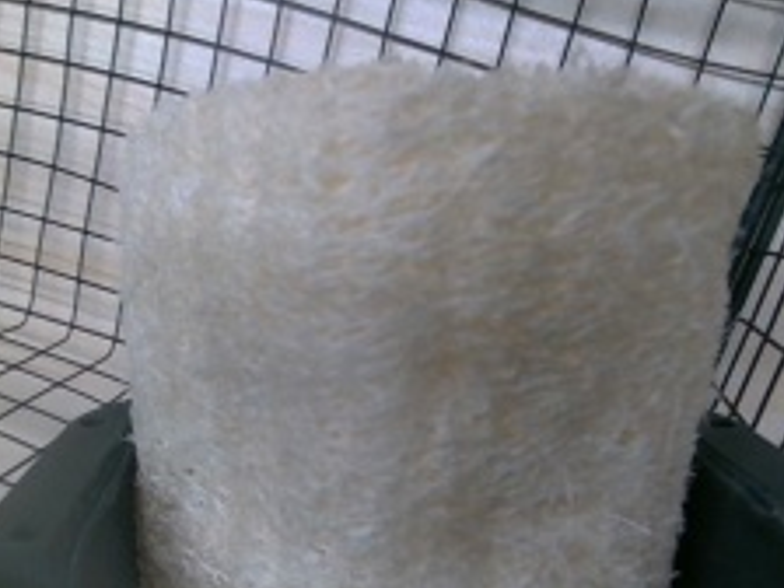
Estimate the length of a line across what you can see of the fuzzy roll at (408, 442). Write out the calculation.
True span ≈ 5.3 cm
Opposite edges: (138, 442), (694, 442)
Span in the image = 694 - 138 = 556 px
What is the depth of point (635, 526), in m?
0.069
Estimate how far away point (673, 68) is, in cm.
15.0
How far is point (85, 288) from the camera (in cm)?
20.2
